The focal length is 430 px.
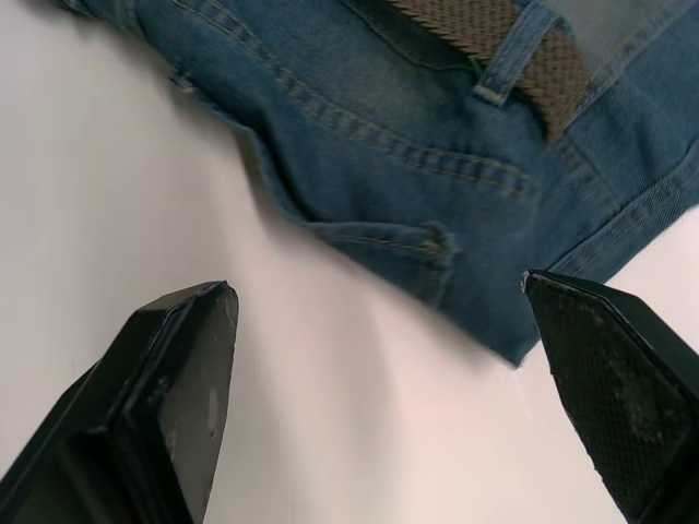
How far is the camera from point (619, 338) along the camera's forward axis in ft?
0.219

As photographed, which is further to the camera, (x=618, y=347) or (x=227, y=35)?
(x=227, y=35)

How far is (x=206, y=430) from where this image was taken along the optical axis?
0.075m

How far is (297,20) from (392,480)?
19.7 centimetres

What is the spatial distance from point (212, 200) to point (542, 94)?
0.461ft

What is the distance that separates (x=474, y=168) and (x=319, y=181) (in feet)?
0.203

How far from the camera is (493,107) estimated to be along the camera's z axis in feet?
0.558

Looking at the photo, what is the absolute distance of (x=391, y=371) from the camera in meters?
0.192

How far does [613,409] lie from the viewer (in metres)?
0.069

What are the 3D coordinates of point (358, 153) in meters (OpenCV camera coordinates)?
(0.004, -0.042, 0.173)

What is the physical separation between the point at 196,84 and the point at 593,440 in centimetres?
17.2

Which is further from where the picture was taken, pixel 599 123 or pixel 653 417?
pixel 599 123

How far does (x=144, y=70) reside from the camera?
188mm

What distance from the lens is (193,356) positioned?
7.0 cm

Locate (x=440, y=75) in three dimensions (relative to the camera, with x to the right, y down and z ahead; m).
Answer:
(0.038, -0.075, 0.176)

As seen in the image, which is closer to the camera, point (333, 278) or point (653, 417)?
point (653, 417)

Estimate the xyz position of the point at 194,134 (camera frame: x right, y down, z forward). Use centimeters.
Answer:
(-6.6, -5.3, 18.5)

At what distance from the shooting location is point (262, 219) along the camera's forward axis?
18.1cm

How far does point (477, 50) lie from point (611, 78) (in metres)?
0.068

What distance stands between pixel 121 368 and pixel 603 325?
0.245ft

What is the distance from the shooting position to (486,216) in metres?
0.170
